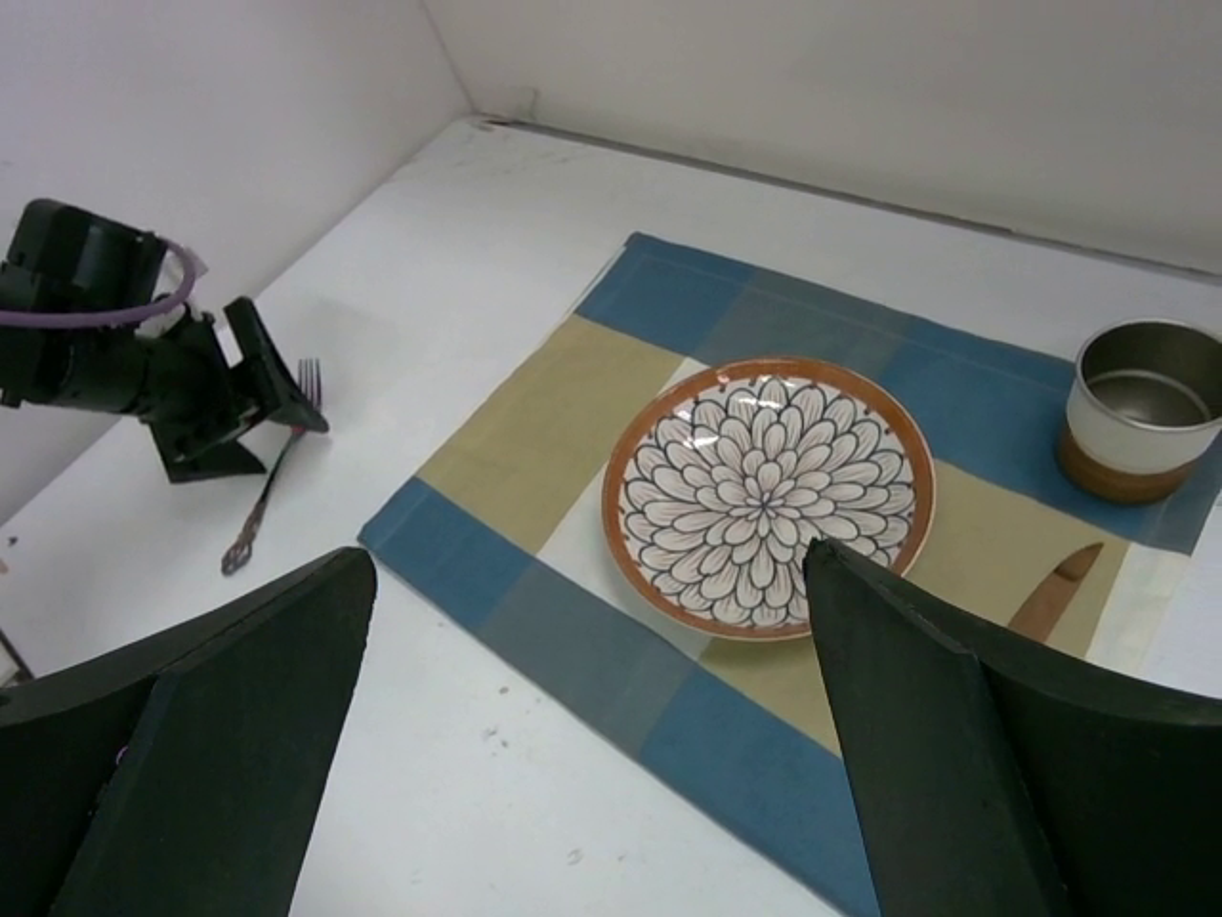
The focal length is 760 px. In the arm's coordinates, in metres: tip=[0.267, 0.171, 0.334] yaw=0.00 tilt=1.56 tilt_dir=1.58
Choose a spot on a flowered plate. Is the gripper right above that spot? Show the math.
Flowered plate: at (760, 457)
Spot straight below the gripper: (752, 872)
Offset right in the picture ≈ 0.037 m
Offset up in the picture ≈ 0.247 m
Picture right, in the arm's axes = (cos(yaw), sin(yaw)) = (cos(0.00), sin(0.00)) = (1.000, 0.000)
Picture up, in the arm's axes = (-sin(yaw), cos(yaw)) = (0.000, 1.000)
Move = offset right × picture right + offset up × picture up = 0.037 × (1.000, 0.000) + 0.247 × (0.000, 1.000) = (0.037, 0.247) m
New position = tip + move = (0.267, 0.171) + (0.037, 0.247) = (0.304, 0.418) m
Distance to move = √(0.037² + 0.247²) = 0.250 m
Lined up (within 0.02 m)? 0.250 ≥ 0.02, so no
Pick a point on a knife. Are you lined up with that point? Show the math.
Knife: at (1037, 616)
Spot straight below the gripper: (752, 872)
Offset right in the picture ≈ 0.172 m
Offset up in the picture ≈ 0.115 m
Picture right, in the arm's axes = (cos(yaw), sin(yaw)) = (cos(0.00), sin(0.00)) = (1.000, 0.000)
Picture up, in the arm's axes = (-sin(yaw), cos(yaw)) = (0.000, 1.000)
Move = offset right × picture right + offset up × picture up = 0.172 × (1.000, 0.000) + 0.115 × (0.000, 1.000) = (0.172, 0.115) m
New position = tip + move = (0.267, 0.171) + (0.172, 0.115) = (0.439, 0.286) m
Distance to move = √(0.172² + 0.115²) = 0.207 m
Lined up (within 0.02 m)? 0.207 ≥ 0.02, so no
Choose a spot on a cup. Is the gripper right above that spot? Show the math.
Cup: at (1156, 438)
Spot straight below the gripper: (752, 872)
Offset right in the picture ≈ 0.238 m
Offset up in the picture ≈ 0.174 m
Picture right, in the arm's axes = (cos(yaw), sin(yaw)) = (cos(0.00), sin(0.00)) = (1.000, 0.000)
Picture up, in the arm's axes = (-sin(yaw), cos(yaw)) = (0.000, 1.000)
Move = offset right × picture right + offset up × picture up = 0.238 × (1.000, 0.000) + 0.174 × (0.000, 1.000) = (0.238, 0.174) m
New position = tip + move = (0.267, 0.171) + (0.238, 0.174) = (0.505, 0.345) m
Distance to move = √(0.238² + 0.174²) = 0.295 m
Lined up (within 0.02 m)? 0.295 ≥ 0.02, so no
